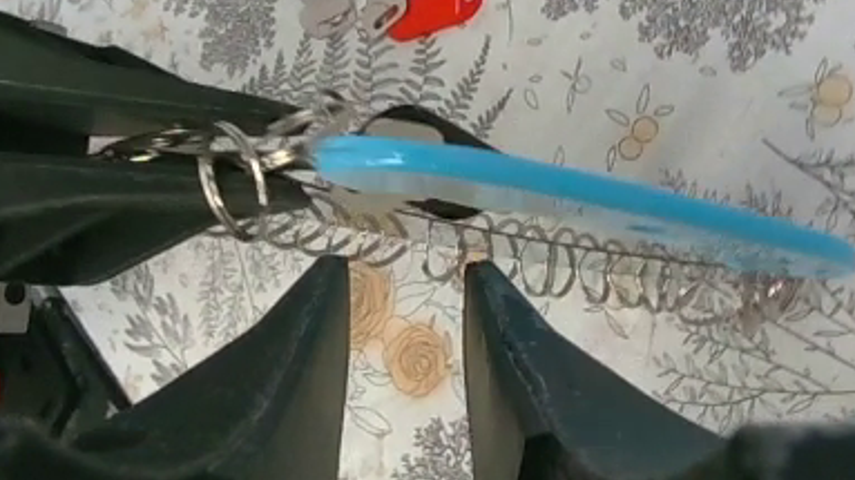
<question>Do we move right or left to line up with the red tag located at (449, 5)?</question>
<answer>right</answer>
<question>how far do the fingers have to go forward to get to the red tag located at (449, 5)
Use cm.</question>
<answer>21cm</answer>
